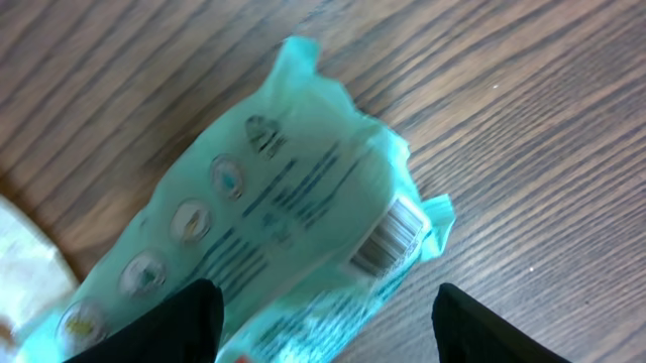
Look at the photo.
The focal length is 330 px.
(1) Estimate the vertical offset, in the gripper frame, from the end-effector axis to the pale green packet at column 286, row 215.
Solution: up 0.9 inches
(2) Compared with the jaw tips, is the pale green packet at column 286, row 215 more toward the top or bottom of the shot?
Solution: top
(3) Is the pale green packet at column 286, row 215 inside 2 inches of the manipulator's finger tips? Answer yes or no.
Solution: yes
